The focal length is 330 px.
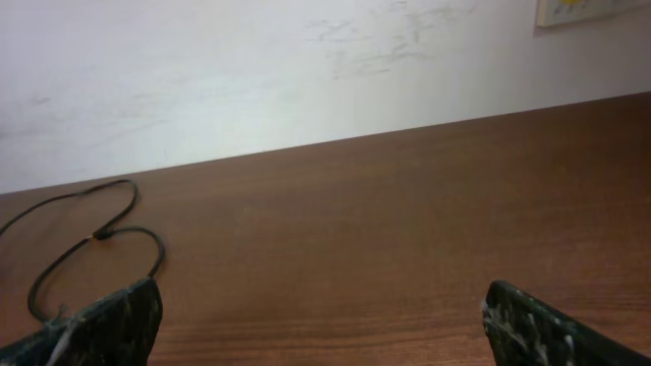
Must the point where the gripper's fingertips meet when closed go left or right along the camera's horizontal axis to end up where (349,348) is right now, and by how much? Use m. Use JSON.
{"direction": "right", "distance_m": 0.022}

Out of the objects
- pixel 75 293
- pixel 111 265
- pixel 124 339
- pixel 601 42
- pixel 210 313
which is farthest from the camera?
pixel 601 42

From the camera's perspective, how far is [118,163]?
667 mm

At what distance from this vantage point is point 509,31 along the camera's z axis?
53.3cm

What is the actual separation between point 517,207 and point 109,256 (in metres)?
0.516

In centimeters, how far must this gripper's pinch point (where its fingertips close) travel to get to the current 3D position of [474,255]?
27.8

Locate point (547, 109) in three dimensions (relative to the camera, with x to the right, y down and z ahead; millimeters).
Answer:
(405, -130, 588)

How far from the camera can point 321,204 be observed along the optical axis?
454mm

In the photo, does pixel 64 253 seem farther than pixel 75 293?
Yes

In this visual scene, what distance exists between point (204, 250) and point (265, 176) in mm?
182

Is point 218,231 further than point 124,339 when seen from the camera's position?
Yes

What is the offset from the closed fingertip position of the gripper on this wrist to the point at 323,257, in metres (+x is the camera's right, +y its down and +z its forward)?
(0.002, 0.049, 0.267)

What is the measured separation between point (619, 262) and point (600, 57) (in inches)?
17.05

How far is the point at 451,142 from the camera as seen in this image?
1.778 feet

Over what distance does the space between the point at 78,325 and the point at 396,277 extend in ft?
0.949

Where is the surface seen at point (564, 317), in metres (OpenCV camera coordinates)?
(0.052, 0.029, 0.070)

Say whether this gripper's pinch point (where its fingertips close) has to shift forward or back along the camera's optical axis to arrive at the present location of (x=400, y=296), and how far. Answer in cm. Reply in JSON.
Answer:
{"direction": "forward", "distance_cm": 20.5}

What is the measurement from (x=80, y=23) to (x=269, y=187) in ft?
1.369

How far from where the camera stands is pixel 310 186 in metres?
0.500

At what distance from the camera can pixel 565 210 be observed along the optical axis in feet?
1.173

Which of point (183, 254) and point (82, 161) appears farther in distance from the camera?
point (82, 161)

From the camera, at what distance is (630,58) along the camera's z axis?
1.798 ft

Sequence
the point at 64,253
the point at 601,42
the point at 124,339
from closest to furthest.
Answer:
the point at 124,339 → the point at 64,253 → the point at 601,42

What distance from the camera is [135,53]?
563 mm

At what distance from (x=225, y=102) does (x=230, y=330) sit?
1.389 ft

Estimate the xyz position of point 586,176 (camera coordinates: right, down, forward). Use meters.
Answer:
(0.326, -0.006, 0.404)

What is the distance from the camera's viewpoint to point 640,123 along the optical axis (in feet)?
1.606
